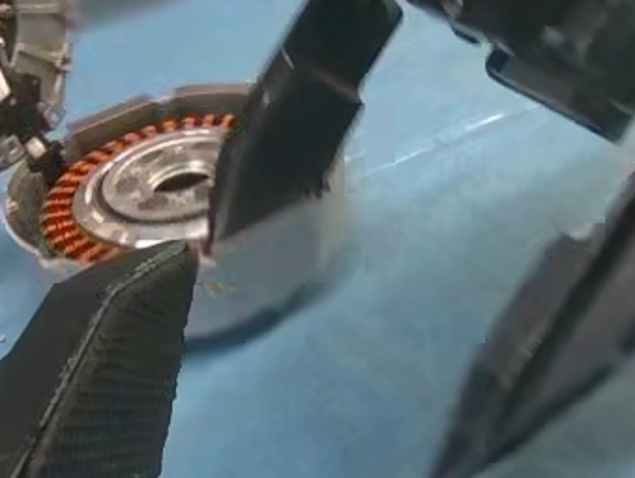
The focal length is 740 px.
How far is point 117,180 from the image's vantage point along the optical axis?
209 millimetres

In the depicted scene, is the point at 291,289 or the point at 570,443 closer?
the point at 570,443

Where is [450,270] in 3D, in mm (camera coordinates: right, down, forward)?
(37, 9, 202)

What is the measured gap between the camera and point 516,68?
0.452 feet

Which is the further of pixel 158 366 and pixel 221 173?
pixel 221 173

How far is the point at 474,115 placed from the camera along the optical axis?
0.27 m

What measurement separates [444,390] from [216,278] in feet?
0.20

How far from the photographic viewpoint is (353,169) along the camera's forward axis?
254 millimetres

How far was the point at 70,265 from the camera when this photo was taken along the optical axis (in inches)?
7.29

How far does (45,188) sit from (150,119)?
0.04m

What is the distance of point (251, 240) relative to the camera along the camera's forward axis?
7.09 inches

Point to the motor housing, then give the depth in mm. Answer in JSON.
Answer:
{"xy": [150, 184], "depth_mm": 208}

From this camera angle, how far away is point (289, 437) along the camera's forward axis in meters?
0.16

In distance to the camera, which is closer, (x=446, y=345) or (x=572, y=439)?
(x=572, y=439)

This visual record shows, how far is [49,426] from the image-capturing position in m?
0.07

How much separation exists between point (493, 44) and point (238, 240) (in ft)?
0.26

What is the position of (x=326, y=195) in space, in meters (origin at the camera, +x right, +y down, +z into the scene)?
(0.002, -0.011, 0.191)
